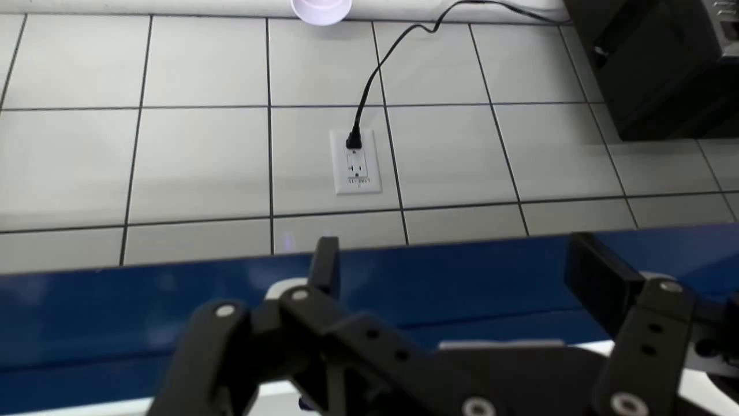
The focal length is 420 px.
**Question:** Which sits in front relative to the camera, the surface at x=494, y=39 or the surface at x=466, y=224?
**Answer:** The surface at x=466, y=224.

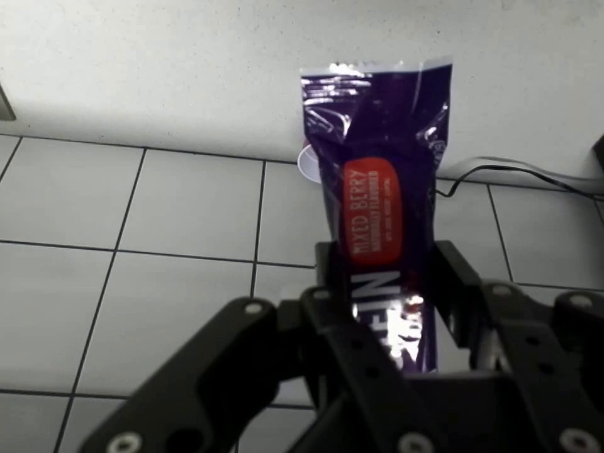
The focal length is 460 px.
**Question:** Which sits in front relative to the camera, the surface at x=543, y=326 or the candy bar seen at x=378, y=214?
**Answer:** The surface at x=543, y=326.

